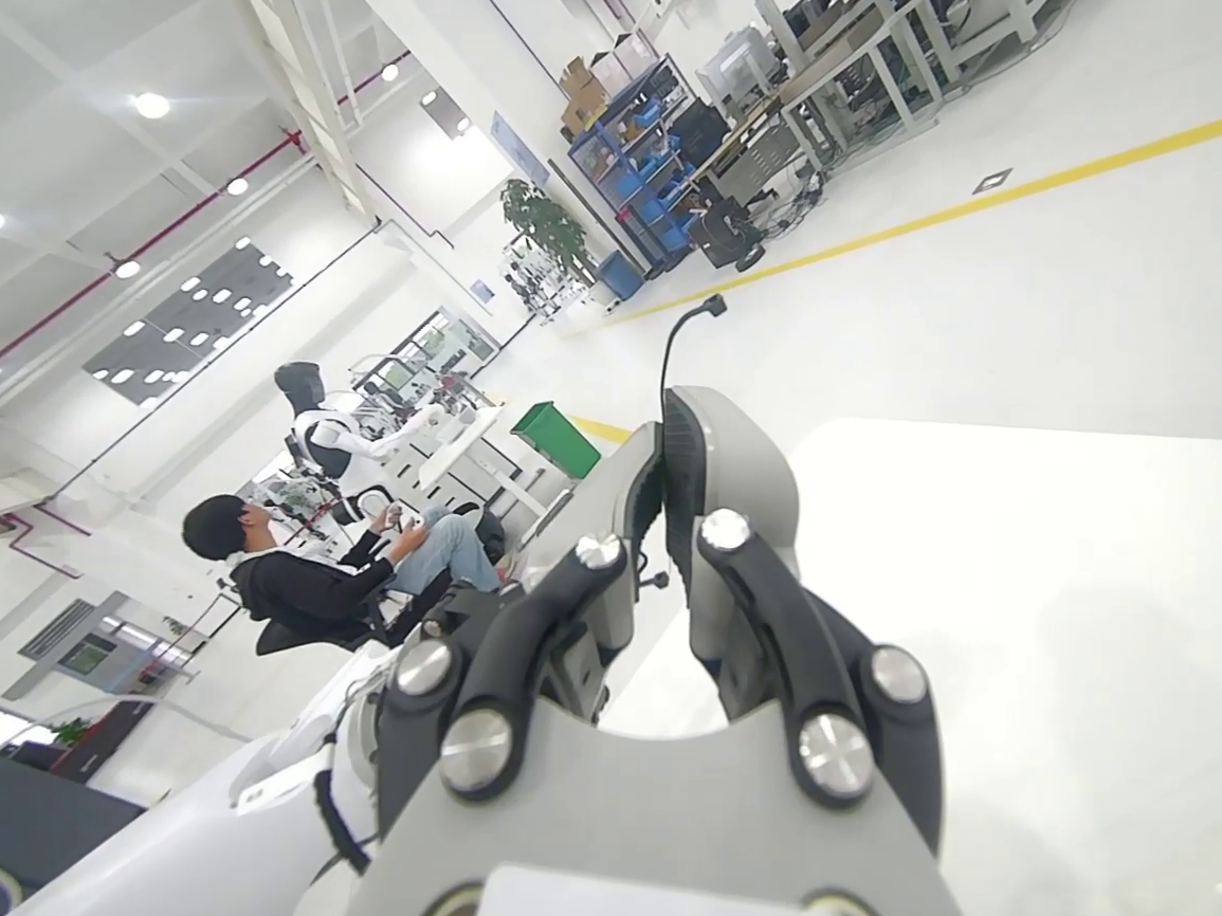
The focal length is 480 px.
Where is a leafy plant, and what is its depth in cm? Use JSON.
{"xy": [528, 207], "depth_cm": 525.4}
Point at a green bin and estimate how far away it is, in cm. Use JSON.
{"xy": [542, 428], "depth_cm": 256.8}
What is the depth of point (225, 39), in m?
4.309
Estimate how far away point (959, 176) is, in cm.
223.9
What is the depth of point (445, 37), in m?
4.134
